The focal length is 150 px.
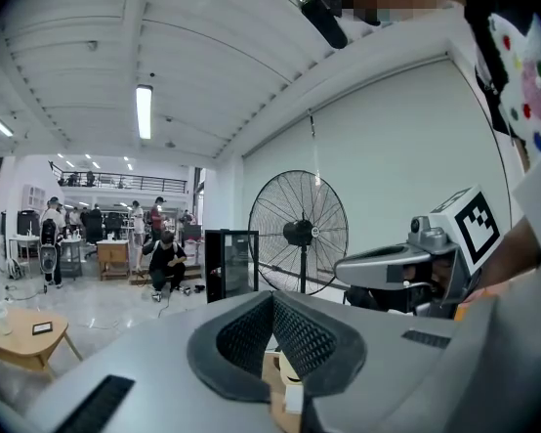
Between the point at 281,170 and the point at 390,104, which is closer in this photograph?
the point at 390,104

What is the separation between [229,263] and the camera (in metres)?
1.410

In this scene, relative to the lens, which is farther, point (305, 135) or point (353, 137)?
point (305, 135)

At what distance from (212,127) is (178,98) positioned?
0.849m

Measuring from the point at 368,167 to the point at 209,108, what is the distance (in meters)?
2.337

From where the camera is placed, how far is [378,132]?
1103mm

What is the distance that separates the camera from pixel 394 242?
1038 mm

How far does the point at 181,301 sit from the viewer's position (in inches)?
70.60

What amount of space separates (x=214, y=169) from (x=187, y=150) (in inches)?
32.91

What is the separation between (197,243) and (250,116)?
301.1 centimetres

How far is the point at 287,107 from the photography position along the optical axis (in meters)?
1.654

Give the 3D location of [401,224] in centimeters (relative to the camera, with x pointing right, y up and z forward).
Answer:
(110.6, -6.2, 99.5)

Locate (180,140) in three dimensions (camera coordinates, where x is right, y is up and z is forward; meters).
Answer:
(-1.892, 1.601, 2.630)

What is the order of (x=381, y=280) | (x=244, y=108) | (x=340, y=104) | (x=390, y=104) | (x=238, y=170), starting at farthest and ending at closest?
1. (x=238, y=170)
2. (x=244, y=108)
3. (x=340, y=104)
4. (x=390, y=104)
5. (x=381, y=280)

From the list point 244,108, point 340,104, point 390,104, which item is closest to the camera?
point 390,104

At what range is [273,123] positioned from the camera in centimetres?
197.3

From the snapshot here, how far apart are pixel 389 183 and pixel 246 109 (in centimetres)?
219.2

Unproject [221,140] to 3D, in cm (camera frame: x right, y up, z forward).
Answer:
(-103.8, 160.5, 283.3)

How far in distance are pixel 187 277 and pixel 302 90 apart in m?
3.660

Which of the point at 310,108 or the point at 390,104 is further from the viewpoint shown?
the point at 310,108

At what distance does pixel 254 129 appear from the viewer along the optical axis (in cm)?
220.8

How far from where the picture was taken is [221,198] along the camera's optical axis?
3.346 metres

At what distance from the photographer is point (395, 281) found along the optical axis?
103 mm
